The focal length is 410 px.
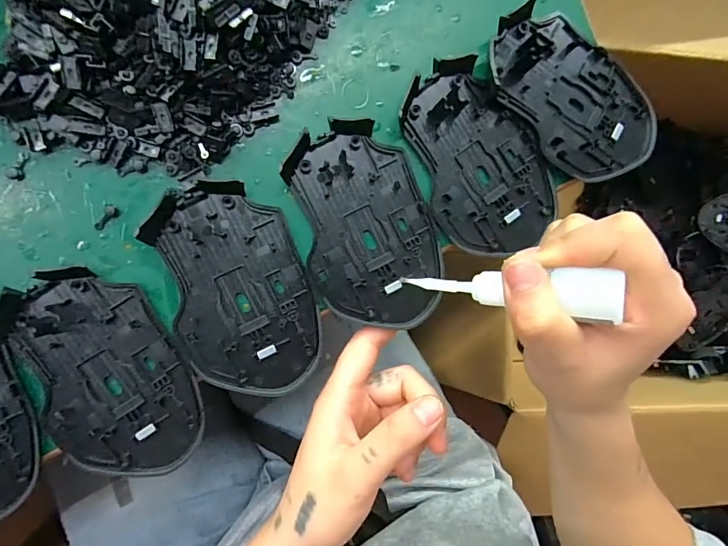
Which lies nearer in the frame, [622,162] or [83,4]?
[83,4]

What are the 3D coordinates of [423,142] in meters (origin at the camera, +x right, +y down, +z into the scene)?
(0.033, -0.074, 0.232)

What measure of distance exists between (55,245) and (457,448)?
1.150 feet

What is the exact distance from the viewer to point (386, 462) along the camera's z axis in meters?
0.194

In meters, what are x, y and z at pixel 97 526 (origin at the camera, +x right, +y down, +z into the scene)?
(-0.221, 0.210, 0.329)

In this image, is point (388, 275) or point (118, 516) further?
point (118, 516)

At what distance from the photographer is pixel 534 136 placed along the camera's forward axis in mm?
238

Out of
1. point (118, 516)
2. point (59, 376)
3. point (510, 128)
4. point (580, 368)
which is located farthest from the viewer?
point (118, 516)

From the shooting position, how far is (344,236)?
227 millimetres

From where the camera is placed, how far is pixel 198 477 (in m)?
0.351

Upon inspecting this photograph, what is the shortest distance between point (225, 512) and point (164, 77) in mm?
338

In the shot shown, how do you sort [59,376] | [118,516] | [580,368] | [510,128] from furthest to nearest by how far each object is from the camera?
1. [118,516]
2. [510,128]
3. [59,376]
4. [580,368]

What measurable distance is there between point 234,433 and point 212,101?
0.967 ft

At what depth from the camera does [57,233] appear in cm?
20.5

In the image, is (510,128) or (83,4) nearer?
(83,4)

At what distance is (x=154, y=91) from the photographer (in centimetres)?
19.7

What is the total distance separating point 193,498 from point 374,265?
0.274 metres

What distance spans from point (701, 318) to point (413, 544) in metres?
0.483

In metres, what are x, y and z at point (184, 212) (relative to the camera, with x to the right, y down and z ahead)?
(-0.093, -0.031, 0.209)

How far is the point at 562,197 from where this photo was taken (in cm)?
63.6

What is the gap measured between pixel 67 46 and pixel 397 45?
0.165 metres

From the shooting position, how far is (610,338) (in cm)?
17.6

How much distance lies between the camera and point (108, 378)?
0.687ft
